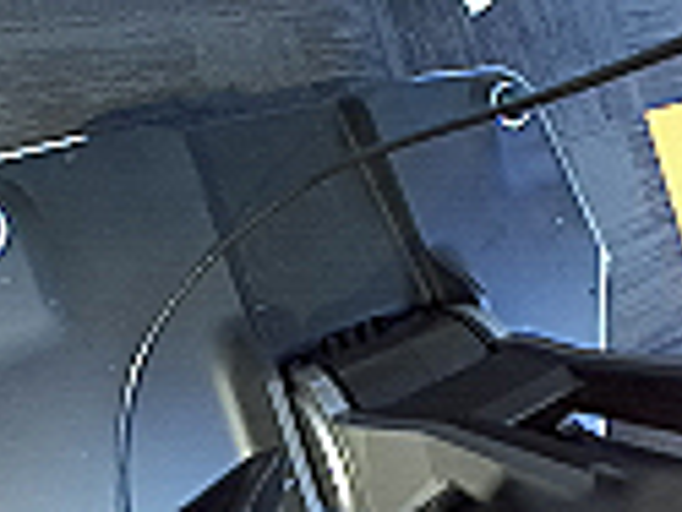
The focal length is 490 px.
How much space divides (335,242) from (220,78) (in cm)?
37.3

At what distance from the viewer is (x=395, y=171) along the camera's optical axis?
19.74 inches

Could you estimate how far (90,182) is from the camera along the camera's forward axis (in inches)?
15.65

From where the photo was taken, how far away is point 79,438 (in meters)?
0.352

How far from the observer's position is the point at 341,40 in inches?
31.46

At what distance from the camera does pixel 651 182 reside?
1063 millimetres

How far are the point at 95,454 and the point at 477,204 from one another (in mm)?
419

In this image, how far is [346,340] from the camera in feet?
1.364

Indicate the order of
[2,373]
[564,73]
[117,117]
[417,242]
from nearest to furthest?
[2,373], [417,242], [117,117], [564,73]

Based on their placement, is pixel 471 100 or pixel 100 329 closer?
pixel 100 329

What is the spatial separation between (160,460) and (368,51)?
2.275 feet

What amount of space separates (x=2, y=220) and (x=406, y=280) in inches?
13.83

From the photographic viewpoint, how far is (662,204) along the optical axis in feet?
3.517

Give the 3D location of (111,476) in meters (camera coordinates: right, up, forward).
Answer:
(-0.168, -0.162, 0.354)

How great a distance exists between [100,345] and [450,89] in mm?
433

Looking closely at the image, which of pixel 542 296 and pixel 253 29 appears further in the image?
pixel 253 29

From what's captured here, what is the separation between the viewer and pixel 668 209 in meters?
1.077

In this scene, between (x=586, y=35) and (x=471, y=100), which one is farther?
(x=586, y=35)

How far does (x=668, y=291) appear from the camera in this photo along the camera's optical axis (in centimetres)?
105.1

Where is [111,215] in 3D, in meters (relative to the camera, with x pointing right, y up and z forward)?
(-0.185, 0.033, 0.397)

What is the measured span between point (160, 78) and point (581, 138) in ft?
2.614

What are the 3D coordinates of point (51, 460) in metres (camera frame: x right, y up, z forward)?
(-0.206, -0.146, 0.344)

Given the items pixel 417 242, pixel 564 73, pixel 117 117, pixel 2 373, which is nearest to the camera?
pixel 2 373
